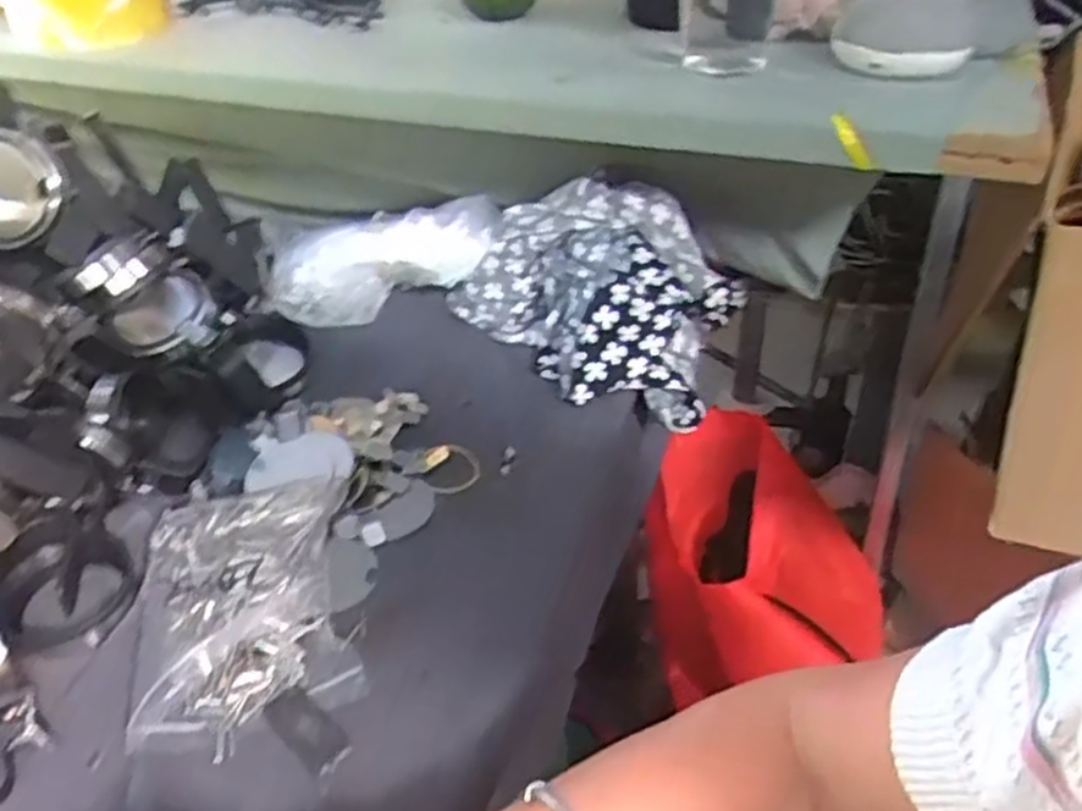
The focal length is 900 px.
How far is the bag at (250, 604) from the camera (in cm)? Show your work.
Endpoints: (248, 493), (213, 763)
True size ≈ 15.2 cm
Apparent size = √((248 - 213)² + (763 - 493)²) = 272 px
Depth = focal length × true size / apparent size = 900 × 15.2 / 272 = 50.3 cm
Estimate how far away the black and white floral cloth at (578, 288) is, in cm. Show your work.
Endpoints: (479, 261), (705, 413)
True size ≈ 21.4 cm
Apparent size = √((705 - 479)² + (413 - 261)²) = 272 px
Depth = focal length × true size / apparent size = 900 × 21.4 / 272 = 70.8 cm
